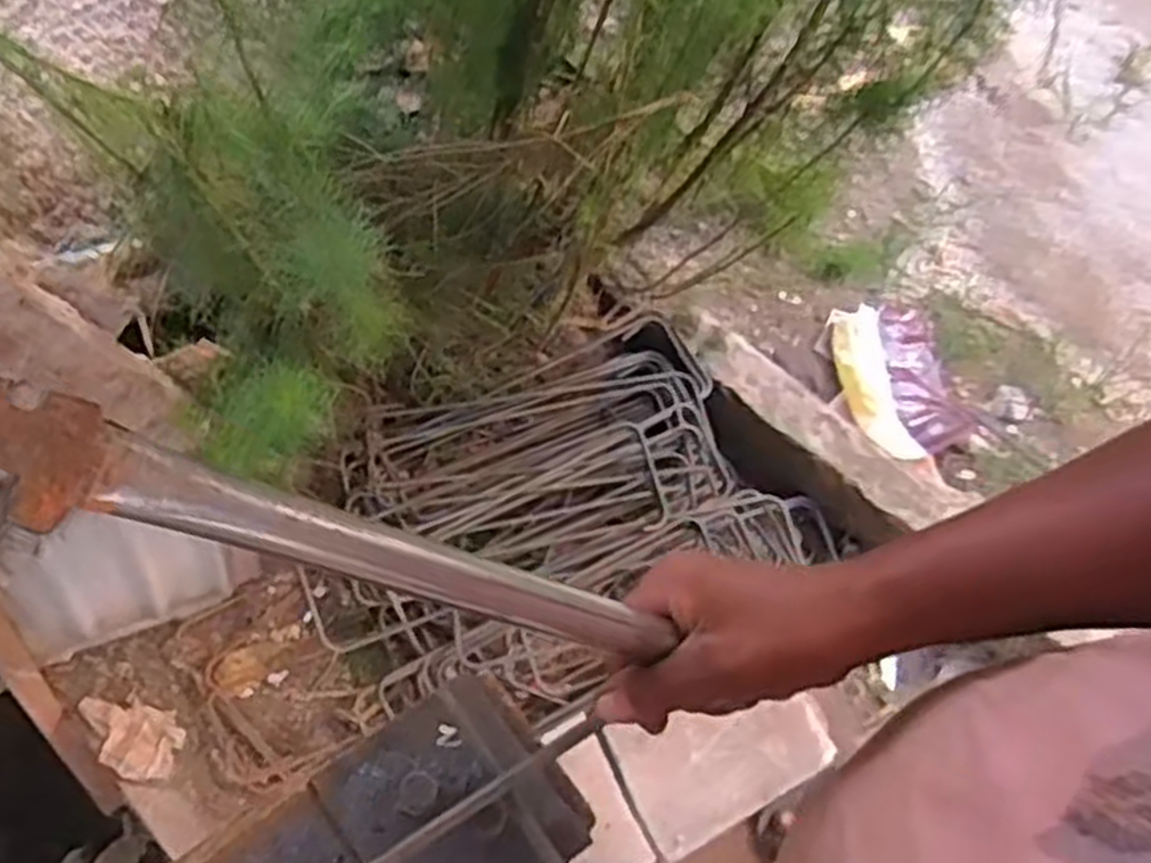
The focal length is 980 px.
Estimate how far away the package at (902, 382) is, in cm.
156.3
